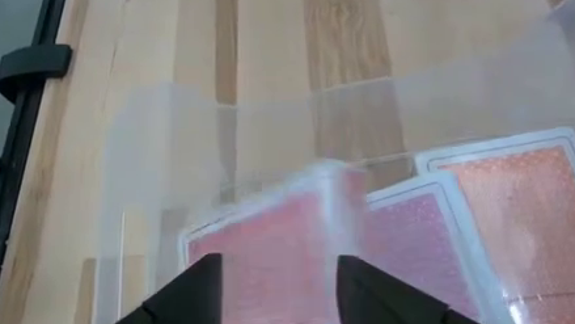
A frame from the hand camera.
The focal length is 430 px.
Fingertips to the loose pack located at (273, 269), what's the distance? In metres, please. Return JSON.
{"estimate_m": 0.054}
